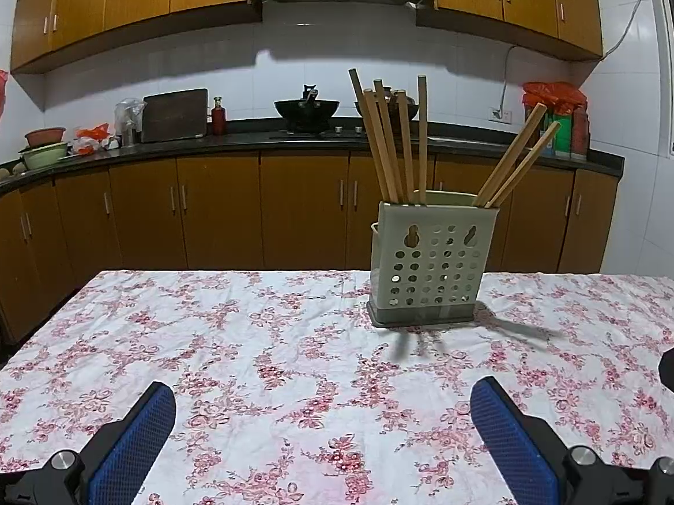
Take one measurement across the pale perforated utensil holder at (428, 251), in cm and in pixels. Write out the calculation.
Actual size: about 15.7 cm
Edges: (428, 324), (437, 191)
Size in the image = sqrt((437 - 428)^2 + (324 - 191)^2) = 133 px
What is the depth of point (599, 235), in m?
1.575
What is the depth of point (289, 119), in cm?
159.3
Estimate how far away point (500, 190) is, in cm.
33.3
